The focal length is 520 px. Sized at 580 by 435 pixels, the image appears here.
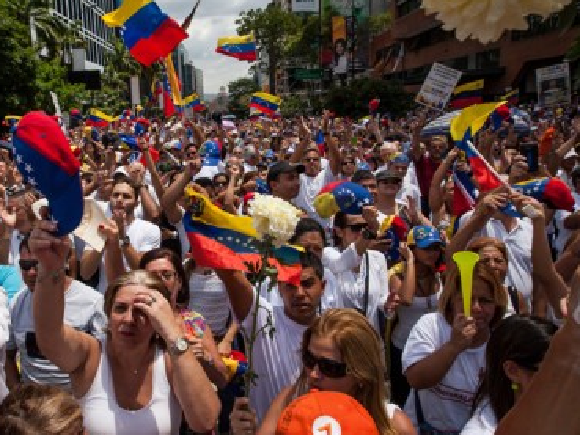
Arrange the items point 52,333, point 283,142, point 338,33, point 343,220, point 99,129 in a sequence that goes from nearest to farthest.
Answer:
point 52,333 < point 343,220 < point 283,142 < point 99,129 < point 338,33

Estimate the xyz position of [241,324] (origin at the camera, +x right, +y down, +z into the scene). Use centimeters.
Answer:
(-30, 62, 305)

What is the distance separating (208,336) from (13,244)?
2548 millimetres

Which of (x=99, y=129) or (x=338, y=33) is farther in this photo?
(x=338, y=33)

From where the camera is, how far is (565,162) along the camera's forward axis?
8.35 metres

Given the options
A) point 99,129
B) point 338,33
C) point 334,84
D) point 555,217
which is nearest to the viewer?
point 555,217

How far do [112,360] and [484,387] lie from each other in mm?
1610

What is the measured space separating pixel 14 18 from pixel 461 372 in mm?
28547

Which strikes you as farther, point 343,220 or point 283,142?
point 283,142

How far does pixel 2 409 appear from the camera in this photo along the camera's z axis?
177 cm

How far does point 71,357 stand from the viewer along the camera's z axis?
2167 millimetres

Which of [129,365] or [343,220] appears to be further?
[343,220]

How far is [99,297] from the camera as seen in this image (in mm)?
3015

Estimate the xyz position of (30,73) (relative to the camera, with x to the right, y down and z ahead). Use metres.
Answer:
(-12.12, -6.78, 22.52)

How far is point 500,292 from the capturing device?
2.93 meters

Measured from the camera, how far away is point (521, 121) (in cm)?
1227

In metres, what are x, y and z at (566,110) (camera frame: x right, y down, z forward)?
(10.28, -4.10, 21.57)

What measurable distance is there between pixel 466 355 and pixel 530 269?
1.65 metres

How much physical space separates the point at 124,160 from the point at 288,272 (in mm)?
6163

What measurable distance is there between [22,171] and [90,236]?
0.59m

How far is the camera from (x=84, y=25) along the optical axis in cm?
5725

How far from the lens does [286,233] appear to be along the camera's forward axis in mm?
2358

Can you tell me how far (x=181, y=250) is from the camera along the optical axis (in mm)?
5015
